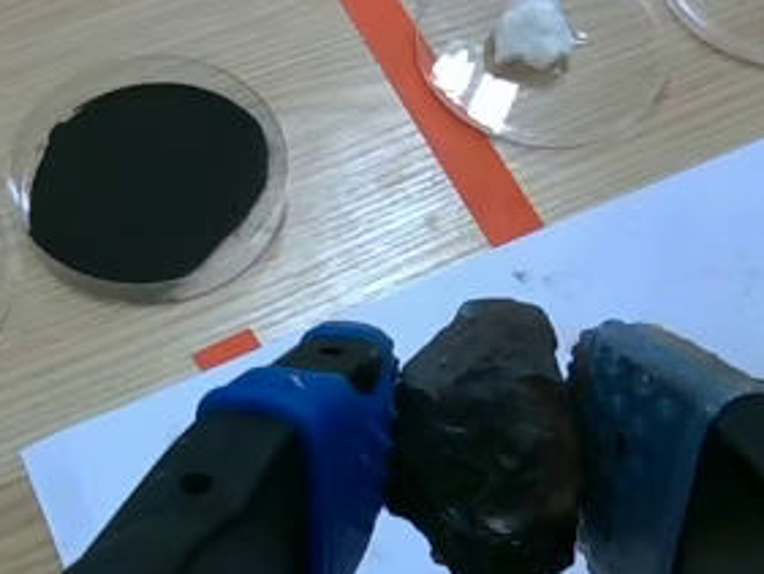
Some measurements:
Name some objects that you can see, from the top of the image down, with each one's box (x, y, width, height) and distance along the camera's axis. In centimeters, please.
1. clear petri dish: [8, 54, 280, 248]; 33.3 cm
2. black powder: [30, 84, 239, 199]; 33.8 cm

